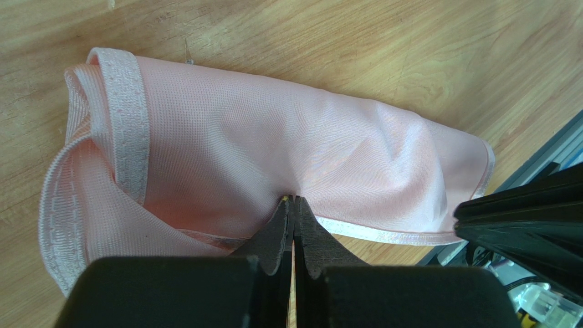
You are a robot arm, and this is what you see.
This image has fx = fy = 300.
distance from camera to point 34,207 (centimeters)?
9.7 centimeters
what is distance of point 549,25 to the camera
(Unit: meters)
0.250 meters
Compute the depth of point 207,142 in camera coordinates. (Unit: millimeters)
113 millimeters
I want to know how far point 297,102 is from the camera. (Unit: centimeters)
12.9 centimeters
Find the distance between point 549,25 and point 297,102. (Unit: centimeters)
26.4 centimeters
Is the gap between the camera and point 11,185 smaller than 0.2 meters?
Yes
